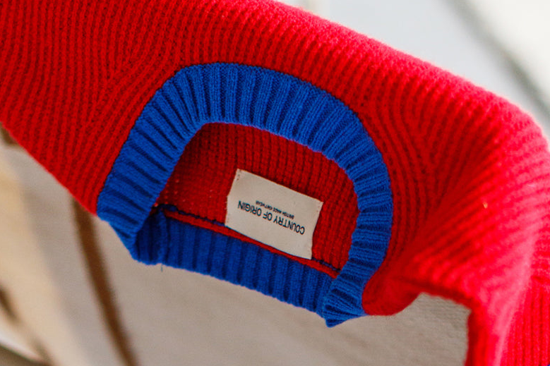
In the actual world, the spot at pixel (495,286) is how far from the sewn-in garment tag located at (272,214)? It's about 193 mm.
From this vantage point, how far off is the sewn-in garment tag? Around 880 mm.
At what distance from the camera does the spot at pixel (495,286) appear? 726 mm, roughly.
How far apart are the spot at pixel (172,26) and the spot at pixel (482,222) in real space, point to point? Roughly 220 mm in a straight line.
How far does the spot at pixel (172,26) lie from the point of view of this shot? The spot at pixel (172,26) sits about 840 mm away.
